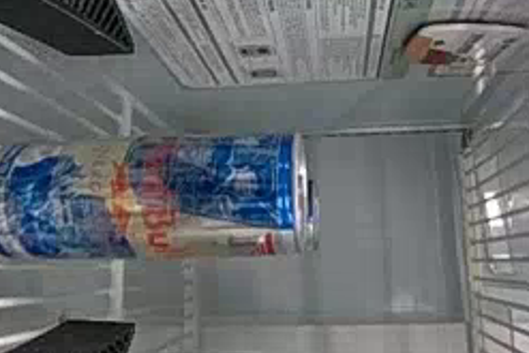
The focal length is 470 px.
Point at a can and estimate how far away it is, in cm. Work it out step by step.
Location: (153, 197)
Edge pixels: (143, 137), (145, 257)
Size in pixels = √((145 − 143)² + (257 − 137)²) = 120 px
True size ≈ 4.9 cm
Depth = focal length × true size / size in pixels = 470 × 4.9 / 120 = 19.2 cm
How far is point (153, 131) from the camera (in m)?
0.383
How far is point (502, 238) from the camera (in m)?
0.359
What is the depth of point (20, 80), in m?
0.224
